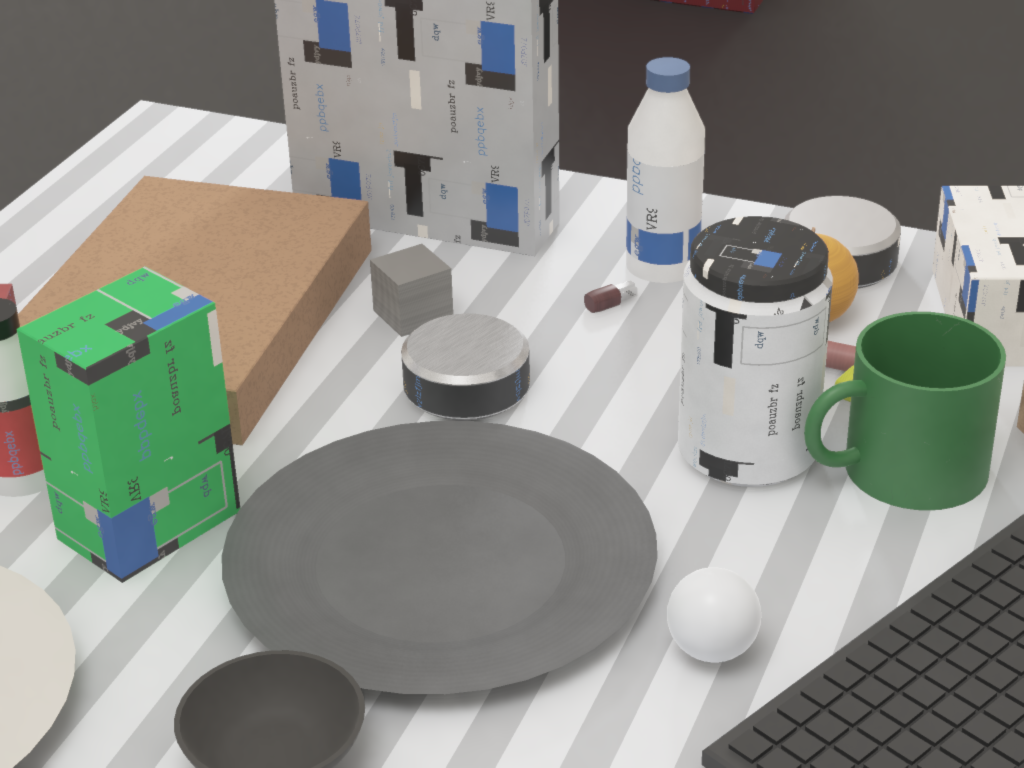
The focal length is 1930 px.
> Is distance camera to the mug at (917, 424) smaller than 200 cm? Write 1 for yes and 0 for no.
1
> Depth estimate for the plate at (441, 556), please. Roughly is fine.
114 cm.
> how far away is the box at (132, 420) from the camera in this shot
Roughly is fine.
109 cm.
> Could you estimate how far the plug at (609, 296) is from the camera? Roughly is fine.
137 cm.
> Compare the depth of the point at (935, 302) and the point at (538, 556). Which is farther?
The point at (935, 302).
